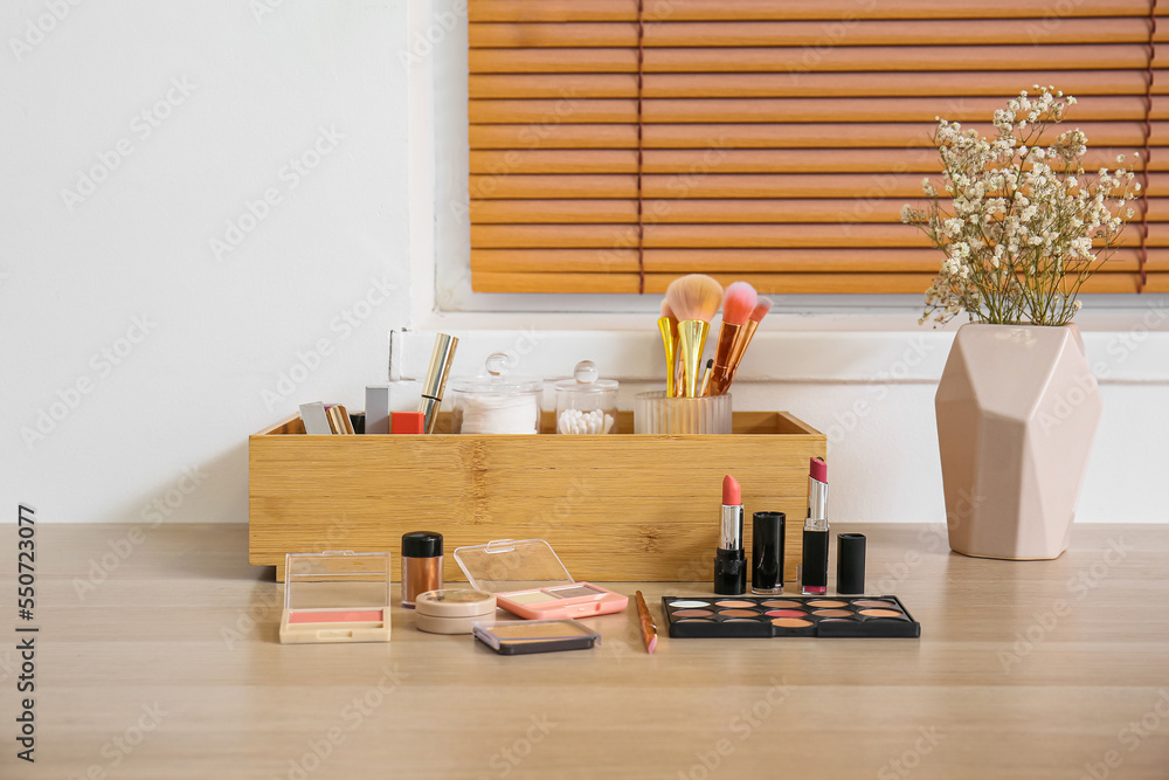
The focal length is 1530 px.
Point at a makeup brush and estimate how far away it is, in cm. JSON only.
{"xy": [693, 322], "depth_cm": 106.1}
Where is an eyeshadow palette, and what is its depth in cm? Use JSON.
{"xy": [788, 615], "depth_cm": 90.3}
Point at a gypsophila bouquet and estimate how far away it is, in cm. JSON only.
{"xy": [1018, 218], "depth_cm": 103.1}
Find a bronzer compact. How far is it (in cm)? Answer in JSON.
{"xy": [533, 581], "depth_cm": 97.5}
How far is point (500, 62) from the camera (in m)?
1.206
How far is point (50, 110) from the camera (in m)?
1.158
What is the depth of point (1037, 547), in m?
1.041
